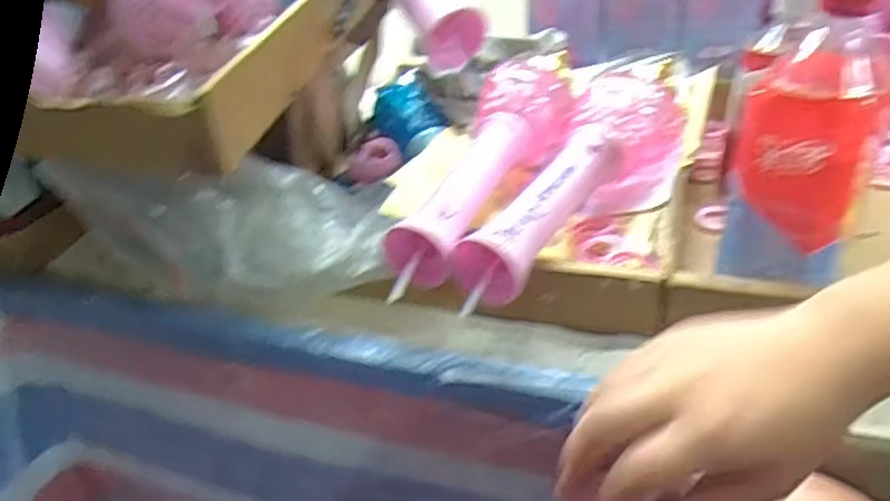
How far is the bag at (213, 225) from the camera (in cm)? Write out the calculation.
Endpoints: (44, 183), (387, 186)
Actual size ≈ 25.7 cm
Size in pixels = √((387 - 44)² + (186 - 183)²) = 343 px
Focal length ≈ 680 px
Depth = focal length × actual size / size in pixels = 680 × 25.7 / 343 = 51.0 cm
